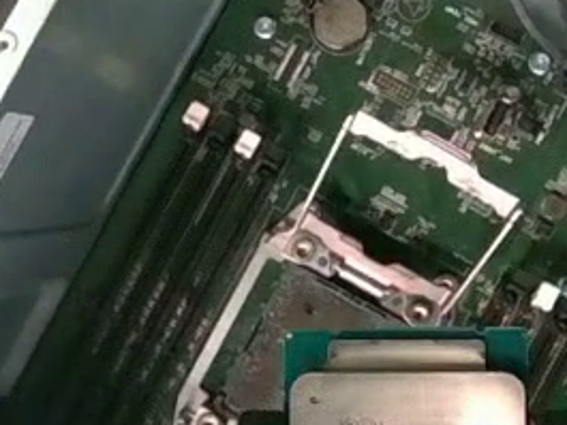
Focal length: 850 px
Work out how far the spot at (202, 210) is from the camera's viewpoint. 12.3 inches.
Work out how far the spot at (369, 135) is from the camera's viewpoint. 12.0 inches.
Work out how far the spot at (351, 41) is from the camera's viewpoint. 11.8 inches.
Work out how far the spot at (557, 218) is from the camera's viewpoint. 11.8 inches.
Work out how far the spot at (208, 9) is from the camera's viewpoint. 11.9 inches.
